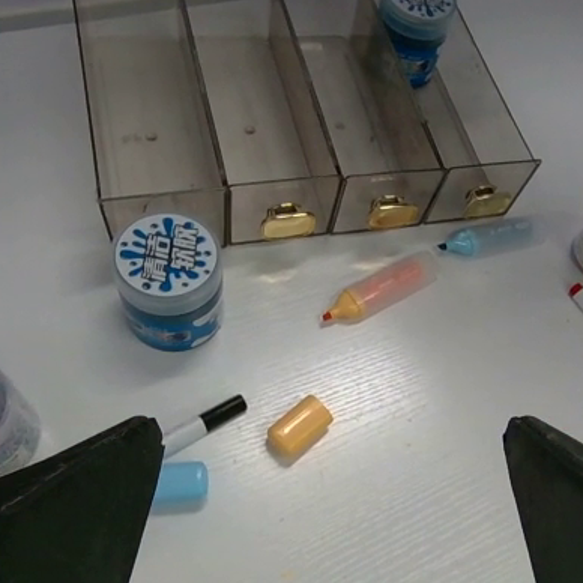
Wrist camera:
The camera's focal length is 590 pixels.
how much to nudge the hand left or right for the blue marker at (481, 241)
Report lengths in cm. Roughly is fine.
11 to the right
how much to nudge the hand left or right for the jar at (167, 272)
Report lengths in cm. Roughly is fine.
10 to the left
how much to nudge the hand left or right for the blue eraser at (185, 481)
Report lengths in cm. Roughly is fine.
9 to the left
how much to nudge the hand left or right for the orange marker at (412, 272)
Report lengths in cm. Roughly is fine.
5 to the right
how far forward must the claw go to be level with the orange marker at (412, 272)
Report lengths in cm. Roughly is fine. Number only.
25
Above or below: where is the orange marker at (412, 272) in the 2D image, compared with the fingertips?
above
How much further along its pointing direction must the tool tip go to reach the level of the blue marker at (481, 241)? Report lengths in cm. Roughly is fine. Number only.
29
